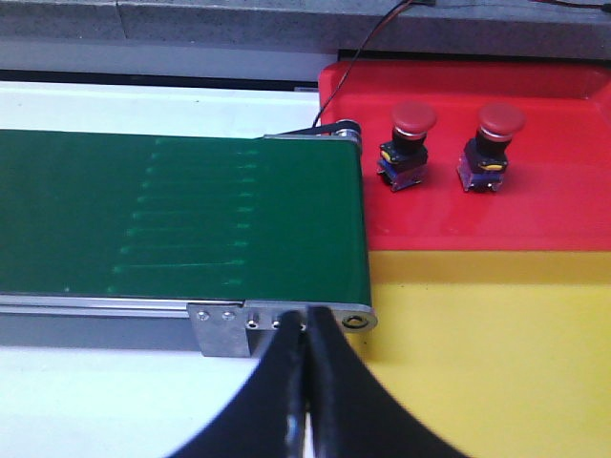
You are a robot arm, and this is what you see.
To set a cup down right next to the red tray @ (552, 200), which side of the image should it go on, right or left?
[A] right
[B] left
A
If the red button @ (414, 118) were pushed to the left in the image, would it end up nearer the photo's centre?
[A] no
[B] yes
B
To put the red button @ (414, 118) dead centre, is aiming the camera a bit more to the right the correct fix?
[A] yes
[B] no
A
